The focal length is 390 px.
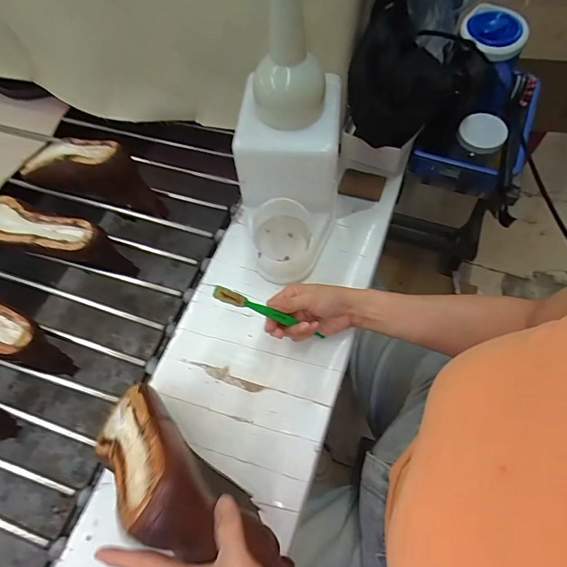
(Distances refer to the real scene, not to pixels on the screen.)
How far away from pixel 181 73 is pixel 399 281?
806mm

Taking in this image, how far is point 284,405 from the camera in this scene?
49.4cm

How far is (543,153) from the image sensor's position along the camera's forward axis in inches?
57.40

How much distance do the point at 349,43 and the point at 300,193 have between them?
0.310 m

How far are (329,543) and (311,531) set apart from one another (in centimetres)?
2.7

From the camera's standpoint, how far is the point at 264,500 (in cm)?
44.5

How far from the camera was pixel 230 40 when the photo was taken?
50.7 centimetres

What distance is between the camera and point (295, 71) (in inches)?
17.40

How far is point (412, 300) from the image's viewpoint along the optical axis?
485 millimetres

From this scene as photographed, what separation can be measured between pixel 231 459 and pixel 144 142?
0.612 meters

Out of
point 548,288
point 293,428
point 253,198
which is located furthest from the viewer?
point 548,288

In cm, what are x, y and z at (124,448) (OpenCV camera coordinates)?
(-14.5, 15.0, 35.5)

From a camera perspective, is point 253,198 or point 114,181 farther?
point 114,181

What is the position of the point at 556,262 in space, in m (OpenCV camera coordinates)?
(1.028, -0.080, 1.472)

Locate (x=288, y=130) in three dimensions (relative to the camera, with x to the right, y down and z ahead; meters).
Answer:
(0.006, -0.192, 0.489)

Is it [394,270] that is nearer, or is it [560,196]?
[394,270]

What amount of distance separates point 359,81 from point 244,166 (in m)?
0.195

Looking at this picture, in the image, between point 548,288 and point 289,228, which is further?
point 548,288

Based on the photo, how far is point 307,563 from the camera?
478 mm

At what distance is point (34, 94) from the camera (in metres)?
0.822

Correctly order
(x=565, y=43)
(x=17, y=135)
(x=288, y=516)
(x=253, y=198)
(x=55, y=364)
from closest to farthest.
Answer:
1. (x=288, y=516)
2. (x=253, y=198)
3. (x=55, y=364)
4. (x=17, y=135)
5. (x=565, y=43)

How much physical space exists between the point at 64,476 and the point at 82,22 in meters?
0.720

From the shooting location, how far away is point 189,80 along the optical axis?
594mm
